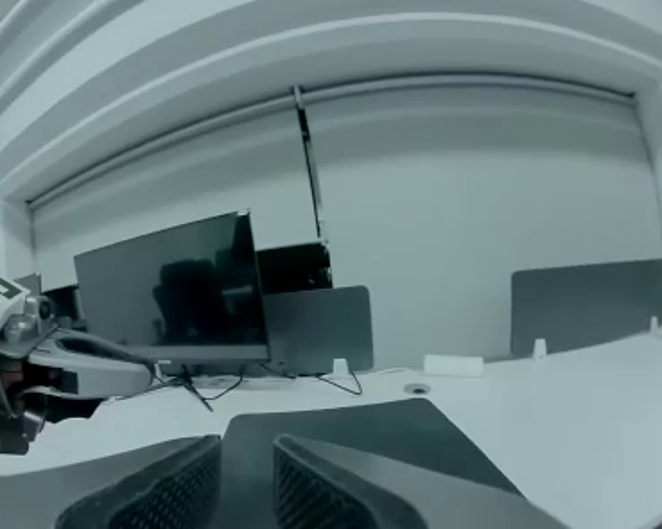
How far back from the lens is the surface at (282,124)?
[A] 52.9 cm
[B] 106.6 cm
B
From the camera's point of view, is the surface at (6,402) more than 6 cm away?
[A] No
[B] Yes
B
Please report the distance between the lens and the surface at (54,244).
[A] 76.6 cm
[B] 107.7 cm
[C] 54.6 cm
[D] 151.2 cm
B
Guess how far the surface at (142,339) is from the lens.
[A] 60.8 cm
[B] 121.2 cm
A
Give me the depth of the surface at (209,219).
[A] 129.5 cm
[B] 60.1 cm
B
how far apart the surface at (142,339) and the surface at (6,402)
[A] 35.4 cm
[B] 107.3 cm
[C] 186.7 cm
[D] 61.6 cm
D
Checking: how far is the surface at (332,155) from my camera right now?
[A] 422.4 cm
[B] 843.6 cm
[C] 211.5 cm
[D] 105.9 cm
D
